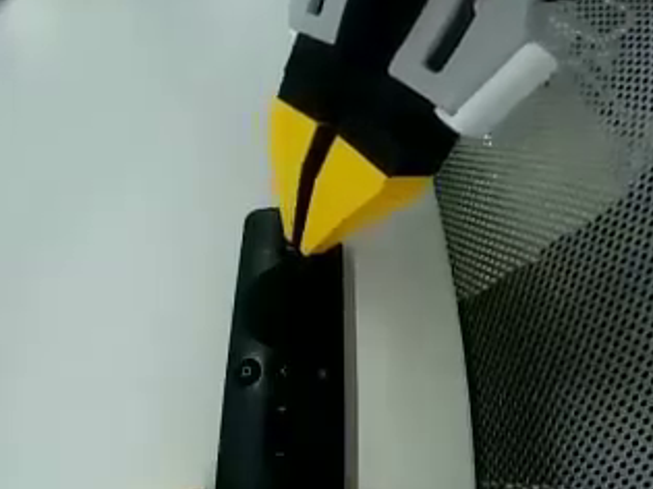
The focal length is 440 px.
Question: Could you estimate how far the black remote control located at (276, 440) is from the camera? In meters, please. Reply in plain English.
Answer: About 0.120m from the camera.

Question: Distance of the spot at pixel (131, 326) from the lens? In meters, please. Reply in plain English.
Answer: Roughly 0.151m.

Question: Looking at this photo, is the spot at pixel (193, 382) or the spot at pixel (374, 235) farther from where the picture was taken? Reply in plain English.
Answer: The spot at pixel (374, 235) is the more distant one.

